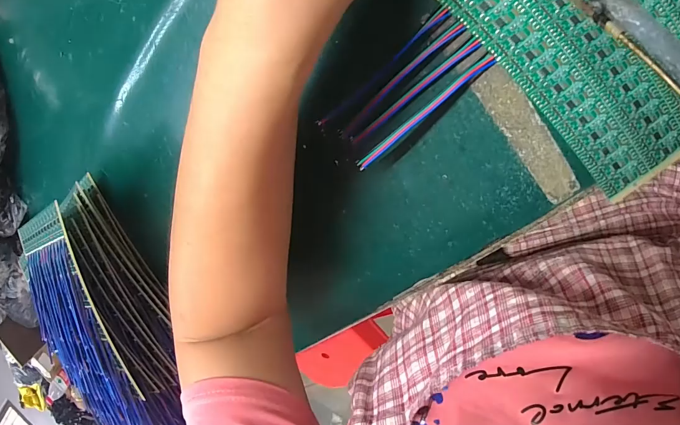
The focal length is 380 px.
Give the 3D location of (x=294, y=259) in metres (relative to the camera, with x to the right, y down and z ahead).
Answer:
(-0.038, 0.038, 0.310)

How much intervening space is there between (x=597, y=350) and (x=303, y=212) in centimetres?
21.6

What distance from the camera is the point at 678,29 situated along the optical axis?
0.416ft

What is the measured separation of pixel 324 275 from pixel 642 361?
0.781 feet

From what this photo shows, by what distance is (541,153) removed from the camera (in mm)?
200

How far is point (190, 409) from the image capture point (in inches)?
8.11

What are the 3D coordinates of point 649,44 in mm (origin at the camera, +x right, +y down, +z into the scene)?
(107, -64, 94)

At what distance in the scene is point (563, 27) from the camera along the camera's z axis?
158 mm

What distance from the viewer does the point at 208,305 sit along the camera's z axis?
0.686 ft

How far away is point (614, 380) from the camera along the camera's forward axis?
145mm

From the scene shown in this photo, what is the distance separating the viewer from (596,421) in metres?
0.134

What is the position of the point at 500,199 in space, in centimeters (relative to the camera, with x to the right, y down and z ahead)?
(10.0, -0.9, 22.4)

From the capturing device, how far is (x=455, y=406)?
182mm

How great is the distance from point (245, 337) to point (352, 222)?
0.359ft

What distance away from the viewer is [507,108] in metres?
0.195
